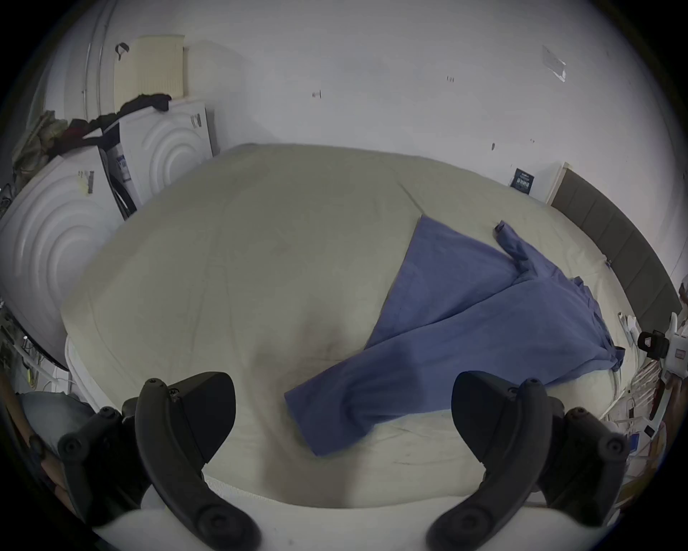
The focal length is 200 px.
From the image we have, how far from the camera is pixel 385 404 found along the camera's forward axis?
6.39 inches

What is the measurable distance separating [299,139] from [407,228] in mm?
915

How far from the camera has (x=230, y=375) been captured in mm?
175

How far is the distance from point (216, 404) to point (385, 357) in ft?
0.53

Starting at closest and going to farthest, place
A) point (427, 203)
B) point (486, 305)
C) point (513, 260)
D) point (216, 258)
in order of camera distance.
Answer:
point (486, 305) < point (216, 258) < point (513, 260) < point (427, 203)

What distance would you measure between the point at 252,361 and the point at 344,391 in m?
0.10

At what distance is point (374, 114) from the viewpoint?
0.80m

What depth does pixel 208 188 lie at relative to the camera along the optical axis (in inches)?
18.28

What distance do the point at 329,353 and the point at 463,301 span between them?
19.7 cm

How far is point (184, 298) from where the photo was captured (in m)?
0.23

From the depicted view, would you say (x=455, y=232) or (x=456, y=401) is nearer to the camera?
(x=456, y=401)

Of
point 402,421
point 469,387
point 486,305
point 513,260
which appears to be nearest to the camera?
point 469,387

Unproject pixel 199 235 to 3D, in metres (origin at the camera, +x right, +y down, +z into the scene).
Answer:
(-0.275, -0.078, 0.321)

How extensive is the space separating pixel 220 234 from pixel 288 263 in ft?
0.54

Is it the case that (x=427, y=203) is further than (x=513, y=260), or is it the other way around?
(x=427, y=203)

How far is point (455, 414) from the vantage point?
0.232 ft

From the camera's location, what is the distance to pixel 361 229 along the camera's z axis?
1.152ft

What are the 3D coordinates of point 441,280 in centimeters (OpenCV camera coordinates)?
(14.5, 0.6, 28.0)

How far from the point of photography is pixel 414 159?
0.80 meters

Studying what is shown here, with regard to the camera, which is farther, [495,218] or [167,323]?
[495,218]

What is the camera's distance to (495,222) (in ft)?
1.44

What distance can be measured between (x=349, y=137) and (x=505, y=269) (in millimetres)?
955

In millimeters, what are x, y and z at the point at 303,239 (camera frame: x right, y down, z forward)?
(-66, -61, 324)
